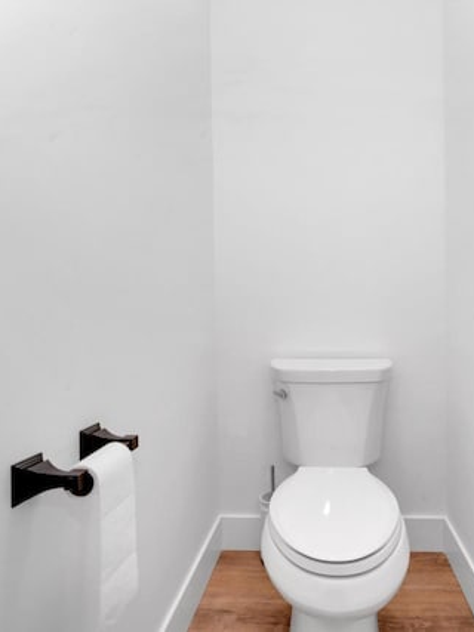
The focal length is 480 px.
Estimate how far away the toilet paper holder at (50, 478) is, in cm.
67.8
